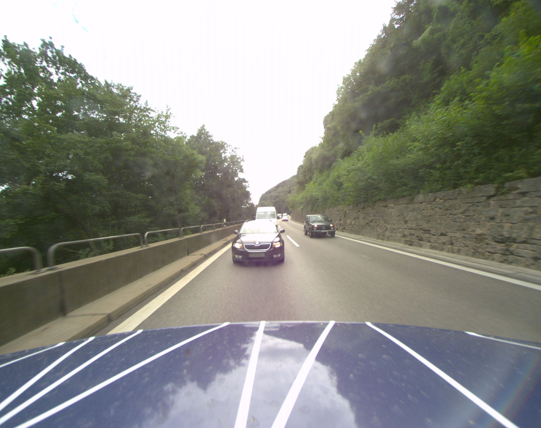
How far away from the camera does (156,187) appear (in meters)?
17.4

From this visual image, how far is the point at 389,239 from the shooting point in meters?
10.6

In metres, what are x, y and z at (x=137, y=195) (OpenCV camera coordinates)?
(-8.94, -1.25, 13.38)

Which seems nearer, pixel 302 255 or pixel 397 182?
pixel 302 255

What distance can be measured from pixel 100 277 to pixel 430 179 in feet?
37.5

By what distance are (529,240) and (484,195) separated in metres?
1.77

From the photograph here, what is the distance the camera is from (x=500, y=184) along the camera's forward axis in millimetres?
6146

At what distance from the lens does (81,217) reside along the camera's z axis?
9305mm

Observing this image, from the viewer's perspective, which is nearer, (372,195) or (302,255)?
(302,255)

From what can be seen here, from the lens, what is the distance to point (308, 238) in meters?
14.9

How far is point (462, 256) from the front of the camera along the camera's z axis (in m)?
6.69

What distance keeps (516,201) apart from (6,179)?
16.5 m

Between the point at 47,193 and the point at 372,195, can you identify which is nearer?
the point at 47,193

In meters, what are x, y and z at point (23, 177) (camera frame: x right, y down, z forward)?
(-11.34, -1.68, 9.04)

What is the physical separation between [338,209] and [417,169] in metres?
10.5

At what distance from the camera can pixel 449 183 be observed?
788 cm

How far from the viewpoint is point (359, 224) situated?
14.4 metres

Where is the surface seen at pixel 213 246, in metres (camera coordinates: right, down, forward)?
(-3.16, 1.82, 11.17)

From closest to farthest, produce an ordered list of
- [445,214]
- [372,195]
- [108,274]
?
[108,274] < [445,214] < [372,195]

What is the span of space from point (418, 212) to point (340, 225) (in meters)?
9.20

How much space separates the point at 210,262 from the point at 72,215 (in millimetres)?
6273

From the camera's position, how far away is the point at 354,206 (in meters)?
15.8

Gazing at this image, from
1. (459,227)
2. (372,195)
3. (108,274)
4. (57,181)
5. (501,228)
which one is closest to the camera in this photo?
(108,274)
